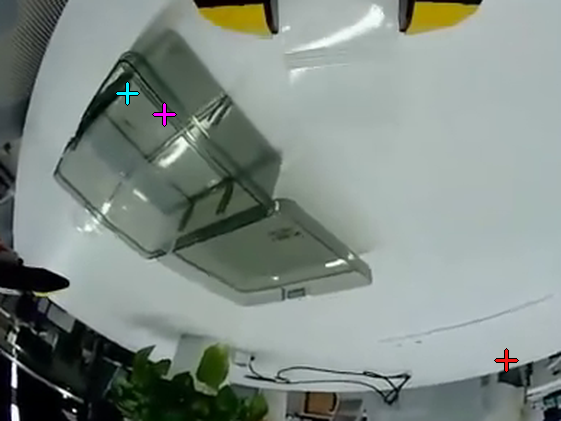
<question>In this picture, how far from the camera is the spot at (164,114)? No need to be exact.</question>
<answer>From where the picture was taken, the spot at (164,114) is about 195 mm away.</answer>
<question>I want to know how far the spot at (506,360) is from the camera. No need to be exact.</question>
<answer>The depth of the spot at (506,360) is 589 mm.</answer>
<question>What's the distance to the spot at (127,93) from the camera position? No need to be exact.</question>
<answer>The camera sees the spot at (127,93) at a depth of 188 mm.</answer>
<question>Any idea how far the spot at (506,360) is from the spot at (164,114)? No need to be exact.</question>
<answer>The spot at (506,360) and the spot at (164,114) are 920 mm apart.</answer>
